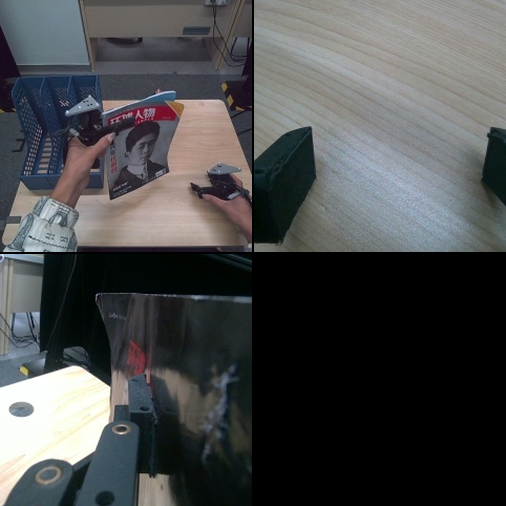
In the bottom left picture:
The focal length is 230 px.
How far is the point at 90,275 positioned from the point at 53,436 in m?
1.306

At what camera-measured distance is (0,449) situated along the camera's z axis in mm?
394

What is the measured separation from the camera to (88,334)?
69.42 inches

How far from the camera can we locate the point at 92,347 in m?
1.745

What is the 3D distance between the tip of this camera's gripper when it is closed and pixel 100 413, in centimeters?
45.5

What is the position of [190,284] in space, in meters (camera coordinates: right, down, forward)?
(0.346, -0.515, 1.214)

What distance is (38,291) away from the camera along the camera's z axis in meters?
1.650

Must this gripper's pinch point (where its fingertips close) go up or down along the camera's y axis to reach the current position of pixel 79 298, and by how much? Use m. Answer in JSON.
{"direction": "up", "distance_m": 0.556}

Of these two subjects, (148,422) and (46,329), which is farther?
(46,329)

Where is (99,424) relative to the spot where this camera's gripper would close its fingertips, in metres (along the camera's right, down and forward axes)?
(-0.072, 0.095, 0.410)

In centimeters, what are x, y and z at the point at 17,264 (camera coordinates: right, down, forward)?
(-68.5, -73.1, 143.2)

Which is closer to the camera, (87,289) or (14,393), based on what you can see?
(14,393)

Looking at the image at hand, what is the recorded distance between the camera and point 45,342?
63.30 inches

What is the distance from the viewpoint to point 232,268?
104.7cm

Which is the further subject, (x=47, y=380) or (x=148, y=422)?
(x=47, y=380)

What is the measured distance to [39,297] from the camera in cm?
168.4

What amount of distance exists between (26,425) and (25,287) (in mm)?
1412

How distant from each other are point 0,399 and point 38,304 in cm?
141.8

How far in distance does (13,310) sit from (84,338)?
1.741 feet

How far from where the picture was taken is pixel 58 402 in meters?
0.541

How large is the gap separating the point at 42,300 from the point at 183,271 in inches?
33.50

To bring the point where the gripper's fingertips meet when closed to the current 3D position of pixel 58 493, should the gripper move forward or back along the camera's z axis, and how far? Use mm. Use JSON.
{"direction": "back", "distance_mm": 62}

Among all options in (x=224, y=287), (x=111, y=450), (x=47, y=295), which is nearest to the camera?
(x=111, y=450)

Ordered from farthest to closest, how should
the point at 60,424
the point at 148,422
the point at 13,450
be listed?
the point at 60,424, the point at 13,450, the point at 148,422

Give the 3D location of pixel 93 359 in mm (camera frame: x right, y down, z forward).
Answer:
(-247, -158, 1765)

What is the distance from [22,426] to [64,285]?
45.52 inches

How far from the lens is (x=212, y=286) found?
3.728 feet
